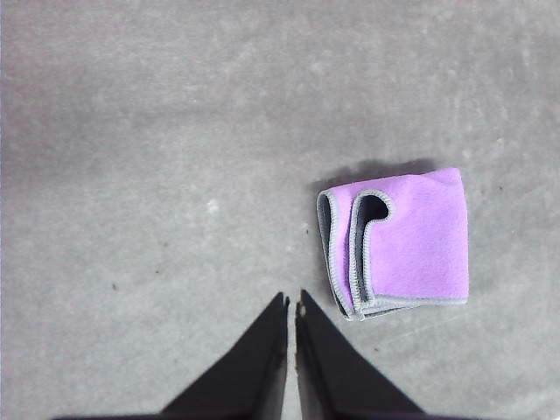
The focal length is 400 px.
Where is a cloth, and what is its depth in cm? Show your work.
Location: (395, 236)
Edges: (386, 177), (407, 307)
Apparent span = √((407 − 386)² + (307 − 177)²) = 132 px
Actual span ≈ 11.1 cm
Depth = focal length × actual span ÷ apparent span = 400 × 11.1 ÷ 132 = 33.6 cm
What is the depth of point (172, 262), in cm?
28.7
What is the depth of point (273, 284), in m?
0.31
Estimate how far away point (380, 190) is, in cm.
32.7
